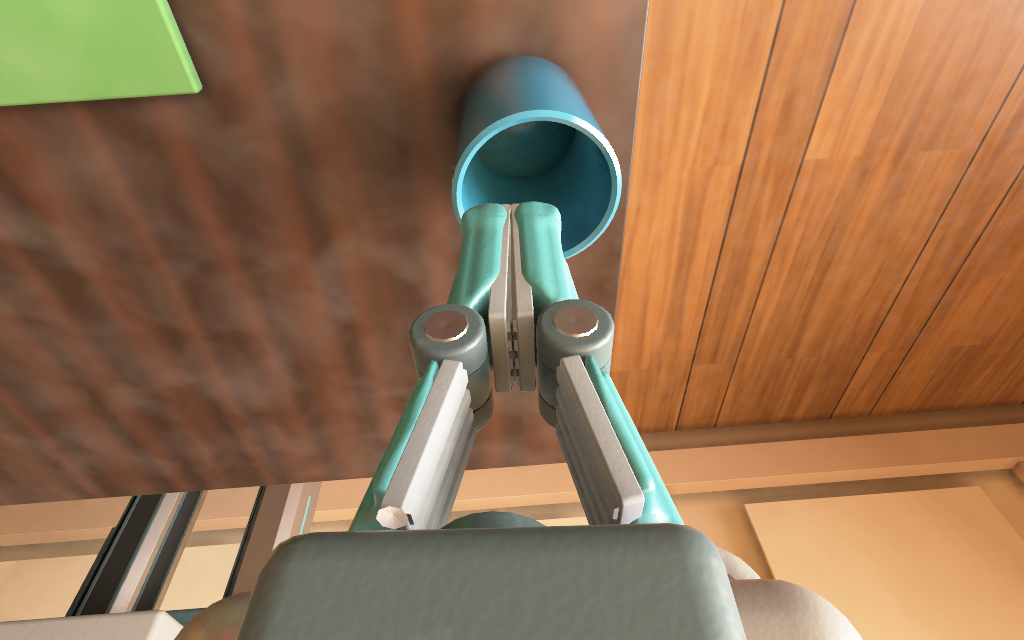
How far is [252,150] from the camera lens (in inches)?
11.29

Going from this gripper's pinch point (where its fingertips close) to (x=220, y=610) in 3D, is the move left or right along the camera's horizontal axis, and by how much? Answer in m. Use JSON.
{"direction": "left", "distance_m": 0.030}

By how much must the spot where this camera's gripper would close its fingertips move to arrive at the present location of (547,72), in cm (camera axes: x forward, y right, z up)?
(10.4, 1.6, 9.9)

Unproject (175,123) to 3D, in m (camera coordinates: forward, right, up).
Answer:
(0.275, -0.174, 0.102)

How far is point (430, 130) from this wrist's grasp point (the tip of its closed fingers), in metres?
0.179

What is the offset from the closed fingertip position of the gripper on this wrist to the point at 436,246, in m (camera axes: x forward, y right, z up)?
(0.198, -0.047, 0.034)

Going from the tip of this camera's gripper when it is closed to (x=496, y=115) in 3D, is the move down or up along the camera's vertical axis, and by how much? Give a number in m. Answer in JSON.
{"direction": "up", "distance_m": 0.066}

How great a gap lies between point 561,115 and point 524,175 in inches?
3.97

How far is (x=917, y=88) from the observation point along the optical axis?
1.070m

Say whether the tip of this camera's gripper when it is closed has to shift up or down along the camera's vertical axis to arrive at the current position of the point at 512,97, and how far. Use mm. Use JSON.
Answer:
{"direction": "up", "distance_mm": 76}

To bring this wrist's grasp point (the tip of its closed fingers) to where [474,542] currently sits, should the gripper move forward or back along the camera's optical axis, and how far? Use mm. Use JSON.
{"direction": "back", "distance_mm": 100}

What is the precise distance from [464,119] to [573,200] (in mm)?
64

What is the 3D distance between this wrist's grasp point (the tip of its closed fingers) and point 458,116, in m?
0.176

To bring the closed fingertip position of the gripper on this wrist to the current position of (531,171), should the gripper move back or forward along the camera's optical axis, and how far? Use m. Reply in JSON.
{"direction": "forward", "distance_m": 0.161}

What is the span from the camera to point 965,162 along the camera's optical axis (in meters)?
1.185

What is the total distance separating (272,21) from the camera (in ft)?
0.812

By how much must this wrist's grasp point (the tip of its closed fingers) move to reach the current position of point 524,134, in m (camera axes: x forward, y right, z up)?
(0.147, 0.006, 0.086)

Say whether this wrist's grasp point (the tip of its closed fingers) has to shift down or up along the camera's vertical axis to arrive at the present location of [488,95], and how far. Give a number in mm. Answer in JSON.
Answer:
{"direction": "up", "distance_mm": 84}

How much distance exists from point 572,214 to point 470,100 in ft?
0.231

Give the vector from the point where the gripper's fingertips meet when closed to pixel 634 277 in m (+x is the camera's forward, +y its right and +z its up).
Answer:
(1.208, 0.309, 0.095)
